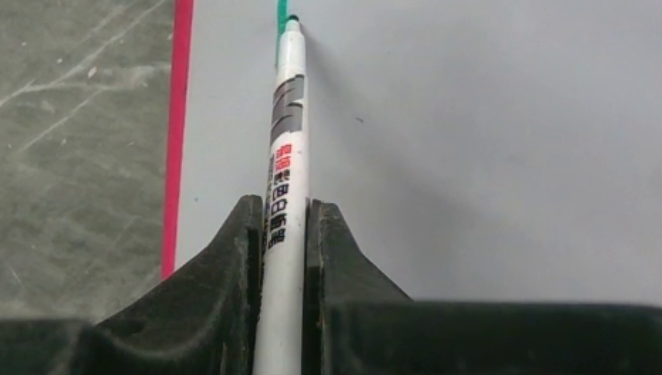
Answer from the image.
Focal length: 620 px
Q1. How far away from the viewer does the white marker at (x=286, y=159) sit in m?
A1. 0.146 m.

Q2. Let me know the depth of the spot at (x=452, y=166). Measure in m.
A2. 0.249 m.

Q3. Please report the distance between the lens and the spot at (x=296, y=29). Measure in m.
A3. 0.192 m.

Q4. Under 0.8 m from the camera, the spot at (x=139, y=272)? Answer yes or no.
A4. Yes.

